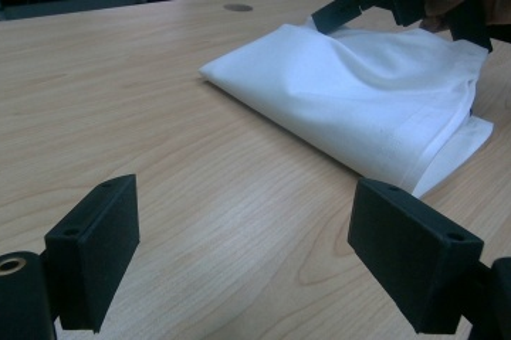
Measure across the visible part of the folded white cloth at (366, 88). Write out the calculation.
Real span ≈ 21.1 cm
Endpoints: (250, 42), (488, 137)
Span in pixels = √((488 − 250)² + (137 − 42)²) = 256 px
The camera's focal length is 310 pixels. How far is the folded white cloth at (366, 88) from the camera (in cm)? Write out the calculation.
Depth = focal length × real span ÷ span in pixels = 310 × 21.1 ÷ 256 = 25.6 cm
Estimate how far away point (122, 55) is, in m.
0.335
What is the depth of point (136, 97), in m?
0.270
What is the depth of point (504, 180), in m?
0.212
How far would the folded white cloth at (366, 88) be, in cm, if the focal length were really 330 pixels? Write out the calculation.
Depth = focal length × real span ÷ span in pixels = 330 × 21.1 ÷ 256 = 27.2 cm
